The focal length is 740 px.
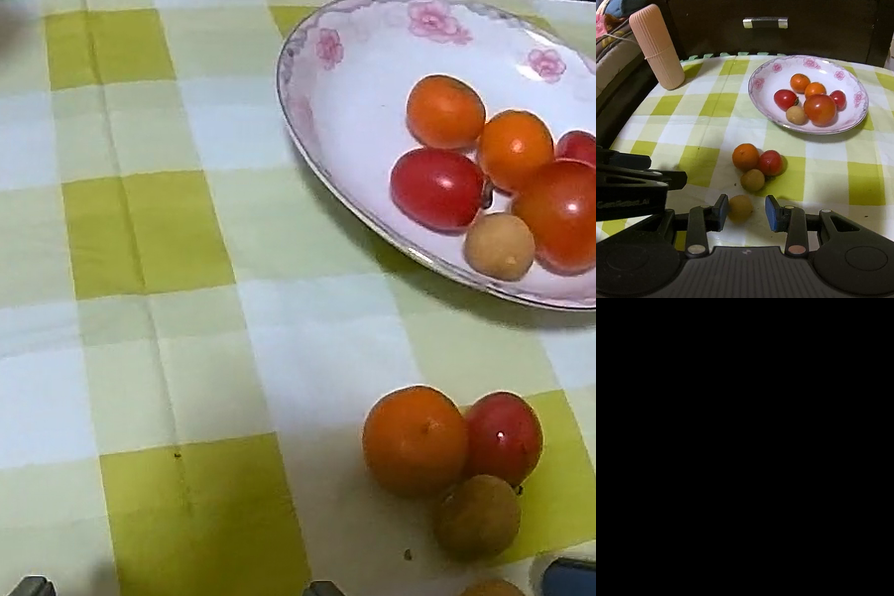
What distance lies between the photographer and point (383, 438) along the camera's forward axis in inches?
8.35

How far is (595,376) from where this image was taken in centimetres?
26.5

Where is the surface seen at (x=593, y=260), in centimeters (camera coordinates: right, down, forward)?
(11.1, -1.7, 26.4)

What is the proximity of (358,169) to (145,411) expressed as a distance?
0.422 feet

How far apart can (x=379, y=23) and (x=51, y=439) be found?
235mm

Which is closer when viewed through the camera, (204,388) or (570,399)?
(204,388)

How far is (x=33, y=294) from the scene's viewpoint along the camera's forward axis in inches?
9.21

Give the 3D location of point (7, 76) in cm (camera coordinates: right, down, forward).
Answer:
(-12.1, -10.0, 29.5)

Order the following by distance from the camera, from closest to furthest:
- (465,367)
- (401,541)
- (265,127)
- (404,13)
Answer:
1. (401,541)
2. (465,367)
3. (265,127)
4. (404,13)

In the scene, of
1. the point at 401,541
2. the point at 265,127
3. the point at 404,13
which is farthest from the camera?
the point at 404,13

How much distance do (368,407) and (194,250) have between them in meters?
0.081

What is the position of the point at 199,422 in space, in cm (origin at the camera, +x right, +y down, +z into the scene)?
(-3.0, 3.7, 22.0)

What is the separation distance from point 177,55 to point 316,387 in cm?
17.2

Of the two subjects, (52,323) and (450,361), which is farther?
(450,361)

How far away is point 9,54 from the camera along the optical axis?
303mm

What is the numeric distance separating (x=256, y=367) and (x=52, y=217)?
0.302 feet

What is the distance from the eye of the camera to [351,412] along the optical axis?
0.234m

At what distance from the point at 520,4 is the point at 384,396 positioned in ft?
0.960

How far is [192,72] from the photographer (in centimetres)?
31.5

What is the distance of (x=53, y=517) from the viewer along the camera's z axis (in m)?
0.192

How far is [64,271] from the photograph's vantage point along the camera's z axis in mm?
242

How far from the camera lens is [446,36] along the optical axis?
338mm

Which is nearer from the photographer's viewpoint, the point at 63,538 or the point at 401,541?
the point at 63,538
